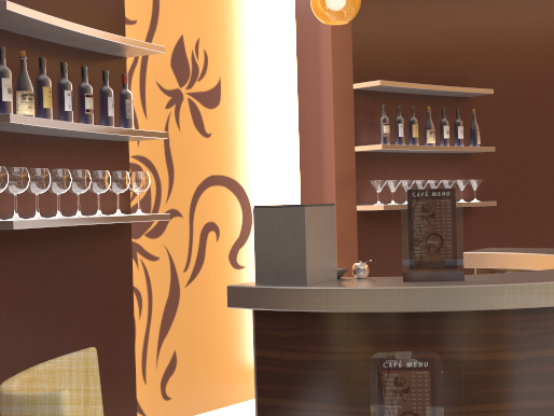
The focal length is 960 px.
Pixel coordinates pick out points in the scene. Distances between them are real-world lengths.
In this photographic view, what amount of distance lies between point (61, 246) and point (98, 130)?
0.59 meters

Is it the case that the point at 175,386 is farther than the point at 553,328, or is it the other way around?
the point at 175,386

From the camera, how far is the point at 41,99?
13.8 ft

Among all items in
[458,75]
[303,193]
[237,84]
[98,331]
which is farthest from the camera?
[303,193]

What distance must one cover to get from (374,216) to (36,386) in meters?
4.45

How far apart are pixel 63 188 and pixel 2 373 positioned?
0.85 m

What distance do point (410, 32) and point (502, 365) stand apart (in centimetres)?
390

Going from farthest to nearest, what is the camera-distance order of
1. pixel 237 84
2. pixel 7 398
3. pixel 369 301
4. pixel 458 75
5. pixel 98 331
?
pixel 458 75 > pixel 237 84 > pixel 98 331 > pixel 369 301 > pixel 7 398

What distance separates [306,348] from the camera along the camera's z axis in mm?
3978

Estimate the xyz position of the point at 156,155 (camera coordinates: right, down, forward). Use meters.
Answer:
(-0.80, -0.35, 6.33)

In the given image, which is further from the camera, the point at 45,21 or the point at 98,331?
the point at 98,331

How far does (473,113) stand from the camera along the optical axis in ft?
24.5

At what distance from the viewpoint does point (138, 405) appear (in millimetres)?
6158

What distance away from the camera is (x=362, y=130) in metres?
6.87

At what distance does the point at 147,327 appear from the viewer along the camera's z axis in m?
6.23

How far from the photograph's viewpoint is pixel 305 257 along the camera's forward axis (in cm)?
404

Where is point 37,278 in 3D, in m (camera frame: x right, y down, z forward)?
(-1.10, 0.32, 4.37)

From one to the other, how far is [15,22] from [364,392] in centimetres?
212

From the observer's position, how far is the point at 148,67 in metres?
6.28

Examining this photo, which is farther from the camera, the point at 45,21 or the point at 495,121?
the point at 495,121

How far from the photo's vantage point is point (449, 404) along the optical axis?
385cm

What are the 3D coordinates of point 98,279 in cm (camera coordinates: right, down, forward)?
(-90, 36, 483)

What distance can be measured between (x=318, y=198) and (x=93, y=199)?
3.41m
